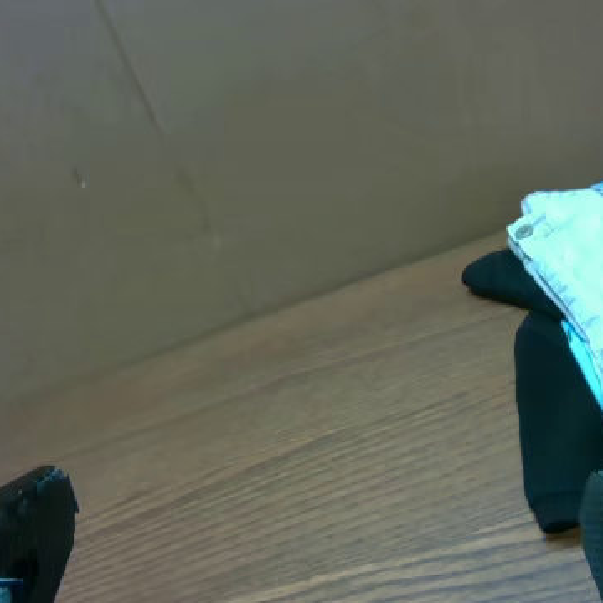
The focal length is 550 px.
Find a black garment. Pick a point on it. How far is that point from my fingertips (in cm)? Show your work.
Where the fingertips would meet: pixel (325, 498), depth ≈ 9.5 cm
Black garment: pixel (496, 278), depth ≈ 49.0 cm
Ahead = object depth - fingertip depth = 49.0 - 9.5 = 39.5 cm
Right of the fingertips ≈ 15.3 cm
Down from the fingertips ≈ -5.3 cm
Straight-line distance = sqrt(ahead^2 + right^2 + down^2) = sqrt(39.5^2 + 15.3^2 + (-5.3)^2) = 42.7 cm
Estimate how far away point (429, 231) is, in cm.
63.0
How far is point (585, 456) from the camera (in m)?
0.29
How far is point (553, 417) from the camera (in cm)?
33.0
